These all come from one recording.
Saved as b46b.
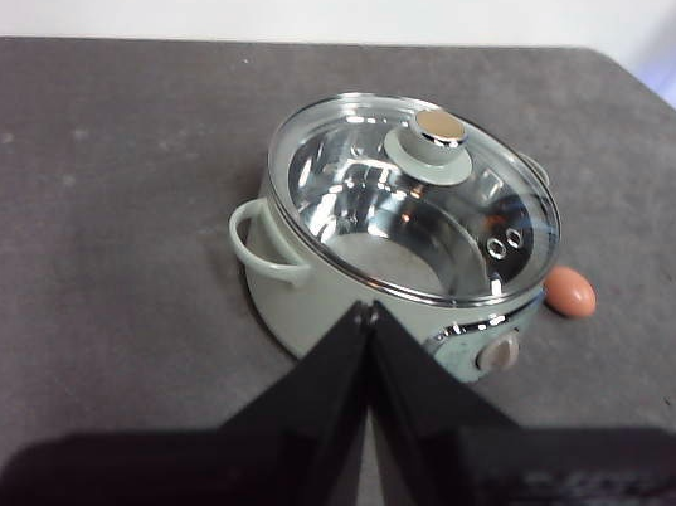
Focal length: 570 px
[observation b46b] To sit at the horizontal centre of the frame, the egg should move left.
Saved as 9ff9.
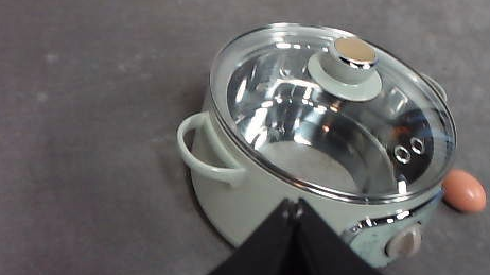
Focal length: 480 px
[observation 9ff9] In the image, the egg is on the right.
